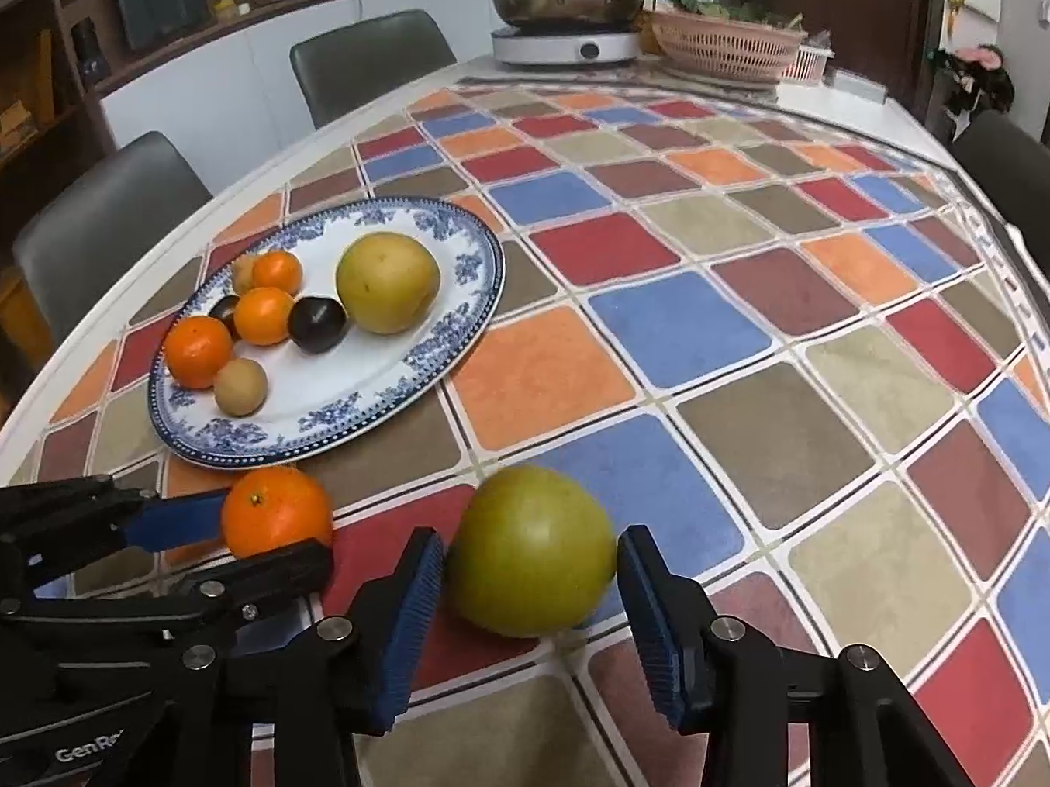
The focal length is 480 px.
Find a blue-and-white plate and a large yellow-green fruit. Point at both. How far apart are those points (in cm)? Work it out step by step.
Blue-and-white plate: pixel (326, 398), depth ≈ 20.0 cm
Large yellow-green fruit: pixel (533, 553), depth ≈ 10.0 cm
Gap in the image plane ≈ 9.8 cm
Depth gap = 20.0 - 10.0 = 10.0 cm
Distance = sqrt(gap in the image plane^2 + depth gap^2) = sqrt(9.8^2 + 10.0^2) = 14.0 cm
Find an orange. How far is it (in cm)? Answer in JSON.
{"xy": [274, 507], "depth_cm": 13.6}
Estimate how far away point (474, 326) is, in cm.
20.6
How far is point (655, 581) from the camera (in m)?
0.092
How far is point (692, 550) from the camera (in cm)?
14.8
